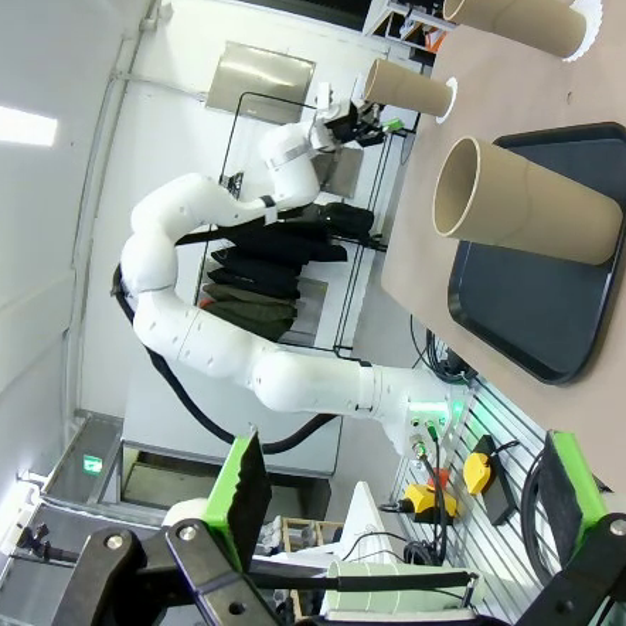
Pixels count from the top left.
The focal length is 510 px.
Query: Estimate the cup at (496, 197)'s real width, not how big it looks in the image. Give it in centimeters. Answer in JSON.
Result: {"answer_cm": 7.3}
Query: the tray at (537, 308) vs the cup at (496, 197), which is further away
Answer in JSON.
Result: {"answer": "tray"}
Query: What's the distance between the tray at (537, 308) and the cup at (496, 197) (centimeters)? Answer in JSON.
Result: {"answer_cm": 20.6}
